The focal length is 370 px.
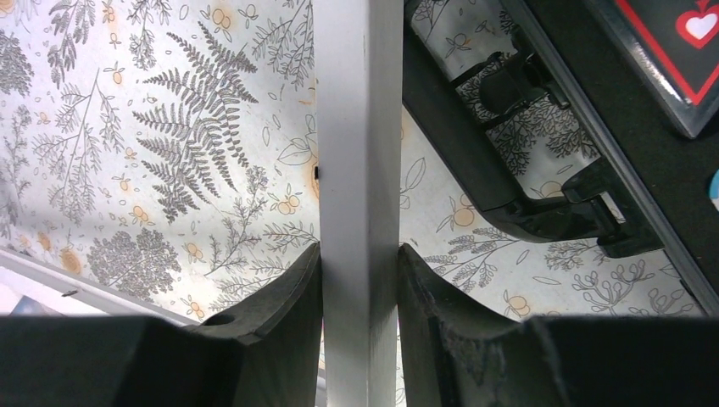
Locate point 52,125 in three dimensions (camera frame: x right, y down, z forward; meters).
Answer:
(-0.268, -0.071, 0.313)

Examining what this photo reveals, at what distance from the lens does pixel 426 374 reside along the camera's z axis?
0.080m

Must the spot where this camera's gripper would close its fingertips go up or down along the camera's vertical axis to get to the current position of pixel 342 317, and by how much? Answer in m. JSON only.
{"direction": "down", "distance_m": 0.020}

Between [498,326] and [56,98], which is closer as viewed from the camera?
[498,326]

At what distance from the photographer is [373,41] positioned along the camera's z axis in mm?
106

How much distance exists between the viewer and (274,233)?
263 mm

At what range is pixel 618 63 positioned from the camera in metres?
0.117

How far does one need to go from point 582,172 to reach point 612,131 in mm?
23

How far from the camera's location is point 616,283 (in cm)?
18.9

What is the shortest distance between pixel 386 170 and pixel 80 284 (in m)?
0.399

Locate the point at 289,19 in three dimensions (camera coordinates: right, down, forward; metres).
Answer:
(-0.041, -0.106, 0.205)

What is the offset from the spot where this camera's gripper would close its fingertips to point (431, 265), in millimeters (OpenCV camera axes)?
(43, 17, 76)

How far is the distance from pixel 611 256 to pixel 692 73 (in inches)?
2.70

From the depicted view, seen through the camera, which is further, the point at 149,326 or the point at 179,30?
the point at 179,30

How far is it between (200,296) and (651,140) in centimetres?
32.5

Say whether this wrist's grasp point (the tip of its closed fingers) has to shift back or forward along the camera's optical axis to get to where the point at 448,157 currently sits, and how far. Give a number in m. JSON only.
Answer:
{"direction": "forward", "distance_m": 0.029}

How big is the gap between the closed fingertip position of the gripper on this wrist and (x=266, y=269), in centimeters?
15.0

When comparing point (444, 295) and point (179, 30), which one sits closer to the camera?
point (444, 295)

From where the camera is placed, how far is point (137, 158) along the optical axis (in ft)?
0.948

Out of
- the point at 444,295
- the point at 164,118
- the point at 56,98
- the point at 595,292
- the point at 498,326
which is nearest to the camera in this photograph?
the point at 498,326

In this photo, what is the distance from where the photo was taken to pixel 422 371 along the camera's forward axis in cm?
8.7

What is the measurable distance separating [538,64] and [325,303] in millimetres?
112

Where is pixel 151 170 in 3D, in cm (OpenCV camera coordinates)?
(-16.7, -2.9, 28.8)

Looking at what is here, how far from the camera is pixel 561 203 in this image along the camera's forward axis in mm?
155

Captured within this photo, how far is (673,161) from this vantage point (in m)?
0.120

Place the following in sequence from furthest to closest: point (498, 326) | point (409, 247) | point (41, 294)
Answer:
point (41, 294)
point (409, 247)
point (498, 326)

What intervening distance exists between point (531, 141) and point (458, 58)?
0.179ft
